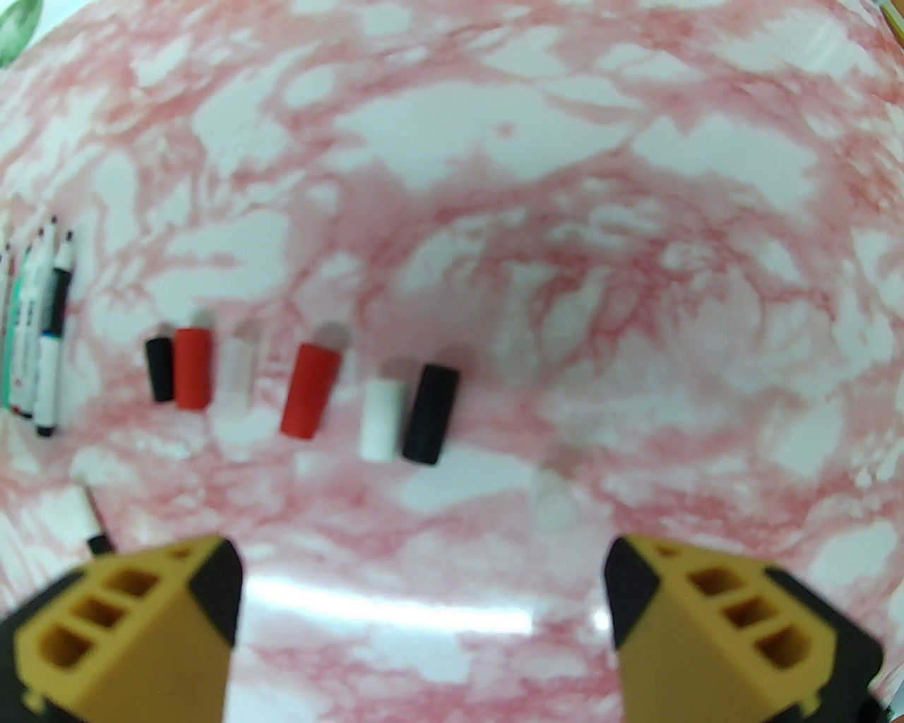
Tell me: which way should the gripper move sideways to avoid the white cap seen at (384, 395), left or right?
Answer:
right
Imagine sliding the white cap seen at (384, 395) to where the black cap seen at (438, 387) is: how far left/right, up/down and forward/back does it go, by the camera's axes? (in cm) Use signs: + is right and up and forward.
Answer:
[2.0, 0.3, -0.1]
